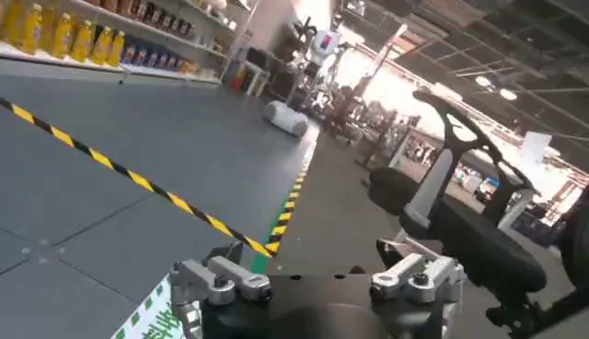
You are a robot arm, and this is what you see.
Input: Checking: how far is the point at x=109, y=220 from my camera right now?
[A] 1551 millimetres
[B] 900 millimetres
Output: [B]
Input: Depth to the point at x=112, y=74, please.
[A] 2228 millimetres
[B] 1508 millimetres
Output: [A]
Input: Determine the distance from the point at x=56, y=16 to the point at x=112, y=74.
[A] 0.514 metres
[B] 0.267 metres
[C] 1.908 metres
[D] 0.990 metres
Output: [A]
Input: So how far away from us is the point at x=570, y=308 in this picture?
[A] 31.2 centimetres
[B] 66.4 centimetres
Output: [B]
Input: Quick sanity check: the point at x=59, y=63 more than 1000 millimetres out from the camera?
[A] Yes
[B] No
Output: [A]
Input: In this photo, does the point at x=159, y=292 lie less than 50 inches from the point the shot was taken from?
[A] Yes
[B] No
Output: [A]
